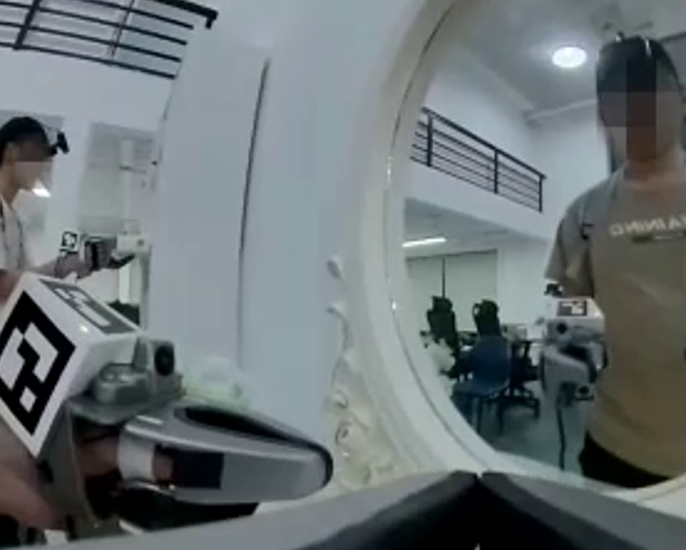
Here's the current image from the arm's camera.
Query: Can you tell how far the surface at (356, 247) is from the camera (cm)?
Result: Around 48.1 cm.
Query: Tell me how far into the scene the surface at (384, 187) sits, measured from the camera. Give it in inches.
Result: About 19.1 in from the camera.
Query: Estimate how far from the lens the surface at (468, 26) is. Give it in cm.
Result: Depth: 42.0 cm.
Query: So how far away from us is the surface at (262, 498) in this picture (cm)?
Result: Close to 18.0 cm.
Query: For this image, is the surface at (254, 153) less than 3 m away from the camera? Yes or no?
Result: Yes
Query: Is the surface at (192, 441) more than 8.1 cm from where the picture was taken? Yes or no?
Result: Yes
